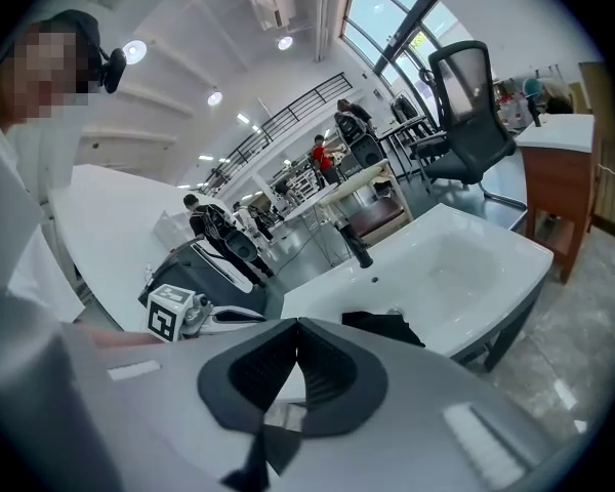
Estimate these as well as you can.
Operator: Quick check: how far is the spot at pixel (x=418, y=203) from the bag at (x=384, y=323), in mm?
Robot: 1758mm
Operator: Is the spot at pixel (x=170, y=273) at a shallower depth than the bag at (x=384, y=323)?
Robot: No
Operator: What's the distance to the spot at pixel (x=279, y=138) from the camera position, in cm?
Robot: 479.5cm
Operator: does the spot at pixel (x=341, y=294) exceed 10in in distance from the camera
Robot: Yes
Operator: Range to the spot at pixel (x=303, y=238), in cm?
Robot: 308.4cm
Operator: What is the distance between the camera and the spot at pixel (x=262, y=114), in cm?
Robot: 467.1cm
